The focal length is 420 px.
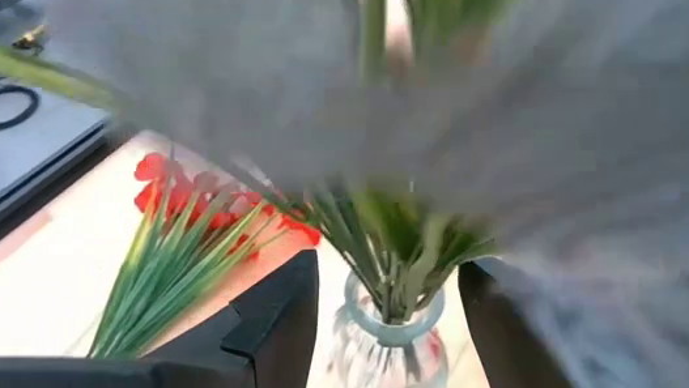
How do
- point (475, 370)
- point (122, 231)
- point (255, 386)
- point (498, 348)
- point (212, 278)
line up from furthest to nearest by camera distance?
point (122, 231) → point (212, 278) → point (475, 370) → point (498, 348) → point (255, 386)

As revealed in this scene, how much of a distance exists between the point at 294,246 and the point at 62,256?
0.169 metres

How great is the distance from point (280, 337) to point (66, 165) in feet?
1.168

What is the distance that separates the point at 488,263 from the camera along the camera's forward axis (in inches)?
3.71

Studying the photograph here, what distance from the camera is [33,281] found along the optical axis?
291 mm

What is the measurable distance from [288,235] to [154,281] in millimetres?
92

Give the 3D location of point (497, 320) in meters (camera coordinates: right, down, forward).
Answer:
(0.031, 0.025, 0.084)

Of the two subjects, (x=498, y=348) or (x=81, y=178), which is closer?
(x=498, y=348)

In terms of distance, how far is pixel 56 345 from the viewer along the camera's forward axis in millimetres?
260

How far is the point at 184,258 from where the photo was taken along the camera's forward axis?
10.83 inches

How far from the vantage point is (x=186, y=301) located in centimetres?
26.7

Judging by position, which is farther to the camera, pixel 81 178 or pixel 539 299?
pixel 81 178

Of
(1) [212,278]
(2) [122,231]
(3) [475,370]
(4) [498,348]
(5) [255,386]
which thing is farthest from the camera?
(2) [122,231]

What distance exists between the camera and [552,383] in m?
0.066

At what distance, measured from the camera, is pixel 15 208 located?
323 millimetres

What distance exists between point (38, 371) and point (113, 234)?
1.040 feet

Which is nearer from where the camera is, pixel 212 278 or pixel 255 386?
pixel 255 386

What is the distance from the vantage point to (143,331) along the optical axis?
253 millimetres

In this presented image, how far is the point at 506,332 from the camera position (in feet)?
0.263

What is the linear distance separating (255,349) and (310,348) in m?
0.035

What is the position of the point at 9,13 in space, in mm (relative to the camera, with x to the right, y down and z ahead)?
(-1749, -942, 2222)

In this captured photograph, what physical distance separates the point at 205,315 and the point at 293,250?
7.1 centimetres

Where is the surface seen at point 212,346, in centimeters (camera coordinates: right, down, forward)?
(-1.9, 2.2, 6.0)
